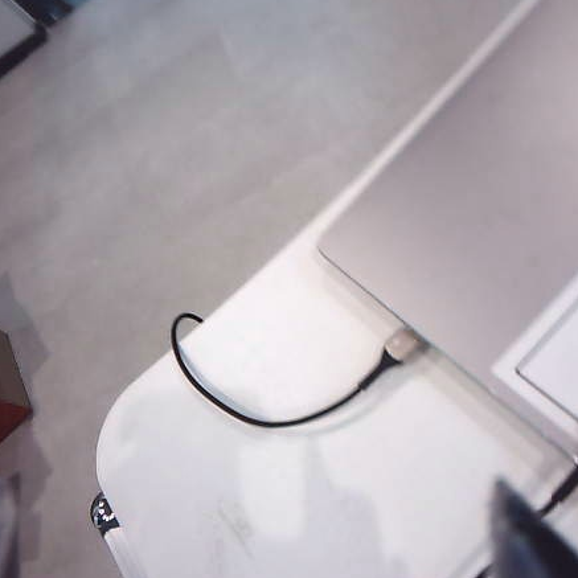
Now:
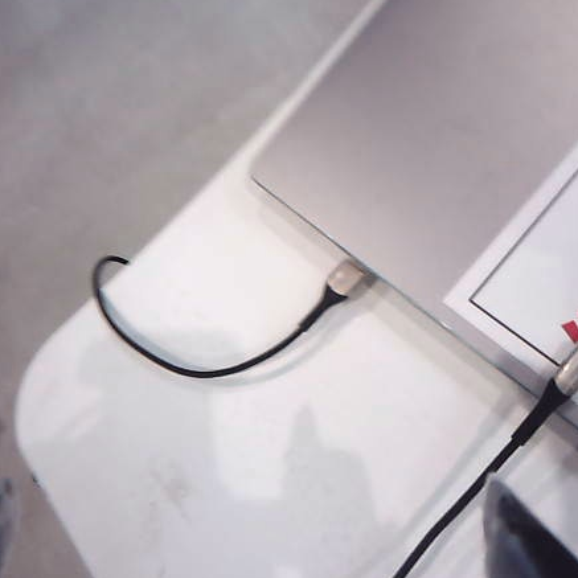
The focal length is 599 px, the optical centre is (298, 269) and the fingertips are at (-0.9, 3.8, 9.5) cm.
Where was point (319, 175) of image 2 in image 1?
[381, 252]
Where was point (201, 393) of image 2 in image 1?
[267, 442]
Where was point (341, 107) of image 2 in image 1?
[403, 193]
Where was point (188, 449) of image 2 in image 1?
[253, 492]
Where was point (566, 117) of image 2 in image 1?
out of view
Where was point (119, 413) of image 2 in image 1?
[191, 456]
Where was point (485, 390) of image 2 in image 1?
[527, 454]
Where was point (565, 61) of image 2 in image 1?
out of view
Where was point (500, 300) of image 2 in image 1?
[543, 372]
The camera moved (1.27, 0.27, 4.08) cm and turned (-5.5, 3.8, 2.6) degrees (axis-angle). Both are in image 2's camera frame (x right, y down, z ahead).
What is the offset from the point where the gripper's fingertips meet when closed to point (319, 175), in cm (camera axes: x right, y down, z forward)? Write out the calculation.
Match in image 1: (381, 252)
Lens distortion: small
Without the rotation = (381, 252) rotated by (5.5, -3.8, -2.6) degrees = (339, 192)
Parallax in x = 339 - 319 = 20 px
Pixels from centre = 339 - 298 = 41 px
Depth = (focal length * move right - pixels from centre * move ahead) / parallax = (599 * 1.27 - 41 * 4.08) / 20 = (760.73 - 167.28) / 20 = 593.45 / 20 = 29.7 cm
Right of the camera = (x - centre x) * depth / focal length = (319 - 298) * 29.7 / 599 = 1.0 cm
Down from the camera = (y - centre y) * depth / focal length = (175 - 269) * 29.7 / 599 = -4.7 cm
Offset = (right, down, depth) - fingertips = (1.0, -4.7, 29.7) - (-0.9, 3.8, 9.5) = (1.9, -8.5, 20.2) cm
Would the fingertips close on that exact spot? no
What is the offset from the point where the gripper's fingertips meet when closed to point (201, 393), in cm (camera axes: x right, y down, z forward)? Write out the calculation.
Match in image 1: (267, 442)
Lens distortion: small
Without the rotation = (267, 442) rotated by (5.5, -3.8, -2.6) degrees = (235, 384)
Parallax in x = 235 - 201 = 34 px
Pixels from centre = 235 - 298 = -63 px
Depth = (focal length * move right - pixels from centre * move ahead) / parallax = (599 * 1.27 - (-63) * 4.08) / 34 = (760.73 - (-257.04)) / 34 = 1017.77 / 34 = 29.9 cm
Right of the camera = (x - centre x) * depth / focal length = (201 - 298) * 29.9 / 599 = -4.8 cm
Down from the camera = (y - centre y) * depth / focal length = (393 - 269) * 29.9 / 599 = 6.2 cm
Offset = (right, down, depth) - fingertips = (-4.8, 6.2, 29.9) - (-0.9, 3.8, 9.5) = (-3.9, 2.4, 20.4) cm
Would the fingertips close on that exact spot? no
